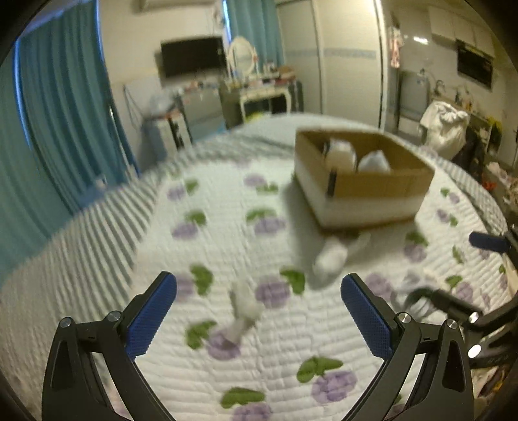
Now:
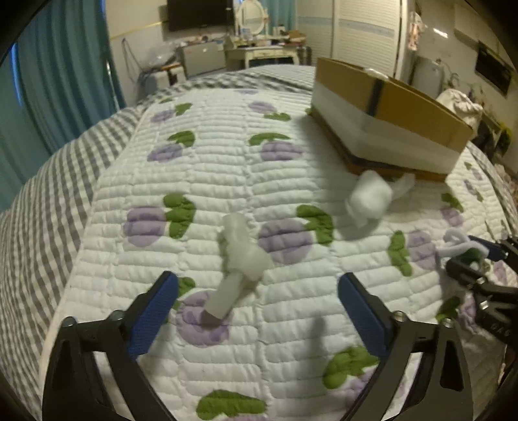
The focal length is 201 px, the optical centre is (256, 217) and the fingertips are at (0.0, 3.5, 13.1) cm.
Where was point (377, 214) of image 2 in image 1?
[335, 271]
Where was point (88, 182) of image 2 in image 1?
[126, 252]
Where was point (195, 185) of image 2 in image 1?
[210, 256]
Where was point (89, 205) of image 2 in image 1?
[132, 272]
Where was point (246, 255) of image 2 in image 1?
[248, 304]
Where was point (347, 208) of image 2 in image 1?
[313, 269]
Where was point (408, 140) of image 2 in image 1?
[365, 206]
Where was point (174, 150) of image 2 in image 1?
[191, 226]
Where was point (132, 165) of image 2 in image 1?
[161, 241]
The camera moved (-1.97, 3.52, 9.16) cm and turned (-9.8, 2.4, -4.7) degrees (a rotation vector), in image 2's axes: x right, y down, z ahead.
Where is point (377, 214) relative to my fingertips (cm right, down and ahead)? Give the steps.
Same point in image 1: (335, 271)
Lens distortion: too large to triangulate
Depth: about 14.8 cm
Right of the camera: about 10.3 cm
Down from the camera: about -0.3 cm
From the fingertips = (right, down, depth) - fingertips = (10.3, -0.3, 14.8) - (0.0, 3.5, 13.1) = (10.3, -3.8, 1.7) cm
Is that point where the fingertips would close? no
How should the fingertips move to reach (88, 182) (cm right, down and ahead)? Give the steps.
Same point in image 1: (126, 252)
Lens distortion: too large to triangulate
Depth: about 18.2 cm
Right of the camera: about -21.1 cm
Down from the camera: about -4.4 cm
From the fingertips = (right, down, depth) - fingertips = (-21.1, -4.4, 18.2) - (0.0, 3.5, 13.1) = (-21.1, -7.9, 5.1) cm
Is that point where the fingertips would close? no
